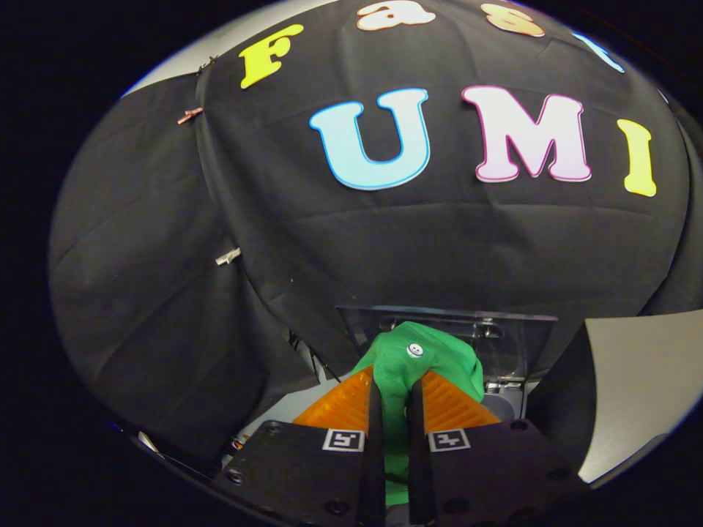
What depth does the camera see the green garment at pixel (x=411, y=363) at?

Roughly 12.0 centimetres.

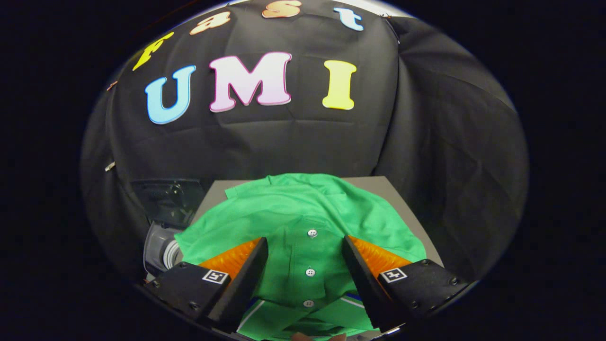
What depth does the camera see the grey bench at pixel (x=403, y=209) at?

Roughly 22.6 centimetres.

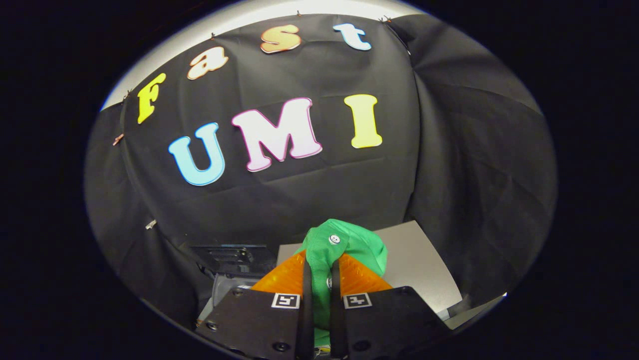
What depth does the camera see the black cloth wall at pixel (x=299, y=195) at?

Roughly 80.1 centimetres.

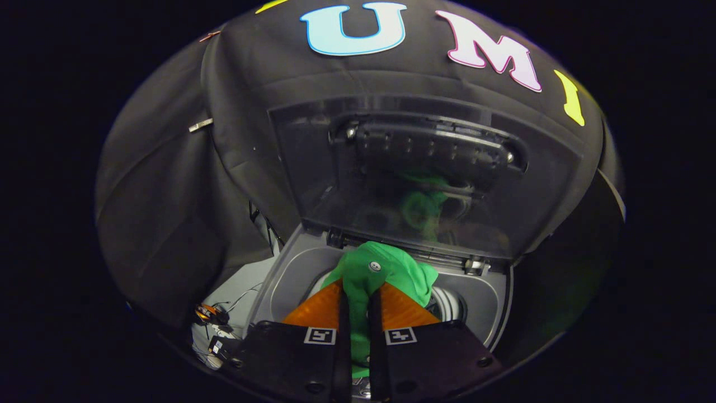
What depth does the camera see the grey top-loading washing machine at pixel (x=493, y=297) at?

Roughly 19.5 centimetres.

